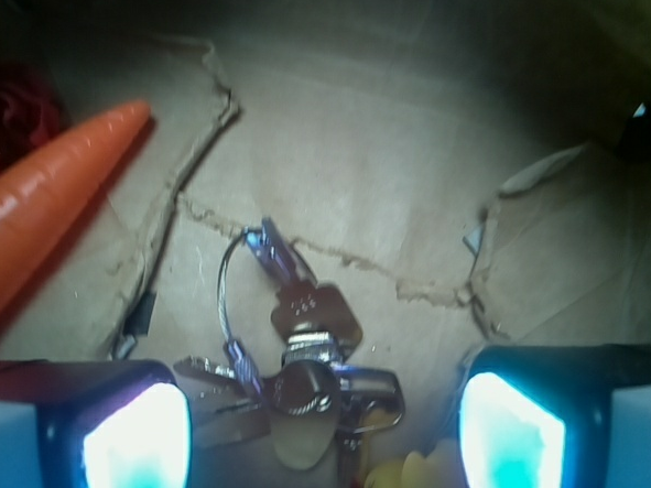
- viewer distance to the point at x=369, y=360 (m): 0.11
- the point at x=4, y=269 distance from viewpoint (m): 0.09
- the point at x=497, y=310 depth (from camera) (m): 0.12
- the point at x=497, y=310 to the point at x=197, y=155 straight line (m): 0.11
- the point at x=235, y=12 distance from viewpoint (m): 0.13
